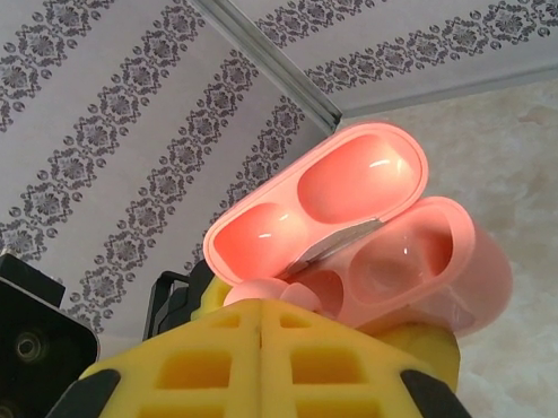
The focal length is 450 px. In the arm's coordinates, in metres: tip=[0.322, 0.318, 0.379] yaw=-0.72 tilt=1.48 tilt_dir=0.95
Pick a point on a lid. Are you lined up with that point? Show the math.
Lid: at (350, 176)
Spot straight below the gripper: below the image
Error right in the image ≈ 0.029 m
Error up in the image ≈ 0.023 m
Image right, in the arm's axes = (cos(yaw), sin(yaw)) = (cos(-0.72), sin(-0.72)) = (0.752, -0.659)
Image up, in the arm's axes = (-sin(yaw), cos(yaw)) = (0.659, 0.752)
Move = error right × image right + error up × image up = 0.029 × (0.752, -0.659) + 0.023 × (0.659, 0.752) = (0.037, -0.002) m
Target = tip + move = (0.322, 0.318) + (0.037, -0.002) = (0.359, 0.316) m
Distance to move = √(0.037² + (-0.002)²) = 0.037 m
Lined up (within 0.02 m)? 0.037 ≥ 0.02, so no
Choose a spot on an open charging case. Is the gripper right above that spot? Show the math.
Open charging case: at (412, 257)
Spot straight below the gripper: below the image
Error right in the image ≈ 0.030 m
Error up in the image ≈ 0.009 m
Image right, in the arm's axes = (cos(yaw), sin(yaw)) = (cos(-0.72), sin(-0.72)) = (0.752, -0.659)
Image up, in the arm's axes = (-sin(yaw), cos(yaw)) = (0.659, 0.752)
Move = error right × image right + error up × image up = 0.030 × (0.752, -0.659) + 0.009 × (0.659, 0.752) = (0.028, -0.013) m
Target = tip + move = (0.322, 0.318) + (0.028, -0.013) = (0.350, 0.305) m
Distance to move = √(0.028² + (-0.013)²) = 0.031 m
Lined up (within 0.02 m)? 0.031 ≥ 0.02, so no
